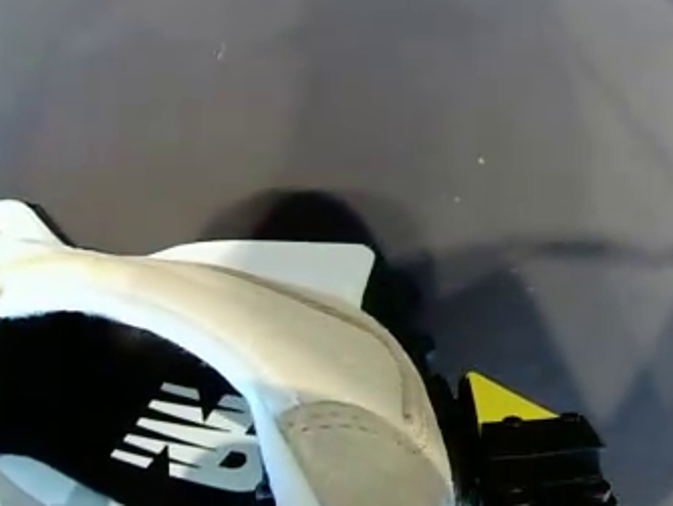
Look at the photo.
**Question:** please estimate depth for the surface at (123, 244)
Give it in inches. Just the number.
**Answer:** 6.3

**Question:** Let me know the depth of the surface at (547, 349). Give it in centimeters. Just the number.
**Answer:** 15.4

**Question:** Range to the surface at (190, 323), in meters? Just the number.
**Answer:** 0.080

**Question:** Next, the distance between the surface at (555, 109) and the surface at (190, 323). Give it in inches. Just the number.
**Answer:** 6.6

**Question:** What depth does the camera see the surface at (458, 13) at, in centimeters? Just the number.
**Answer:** 16.5

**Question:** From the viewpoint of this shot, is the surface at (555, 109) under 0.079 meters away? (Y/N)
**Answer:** N

